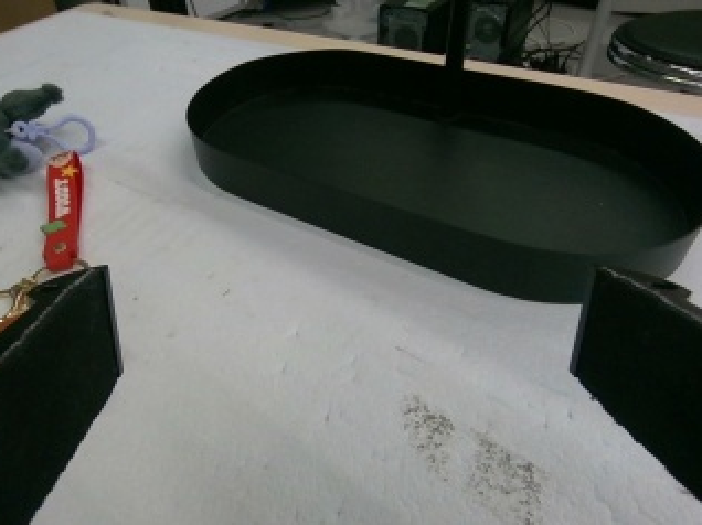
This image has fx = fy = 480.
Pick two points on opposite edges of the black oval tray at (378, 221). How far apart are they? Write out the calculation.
Actual span: about 29.1 cm
Edge pixels: (252, 61), (698, 230)
Span in pixels = sqrt((698 - 252)^2 + (230 - 61)^2) = 477 px
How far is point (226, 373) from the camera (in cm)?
19.7
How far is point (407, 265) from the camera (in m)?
0.23
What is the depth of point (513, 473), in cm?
15.9
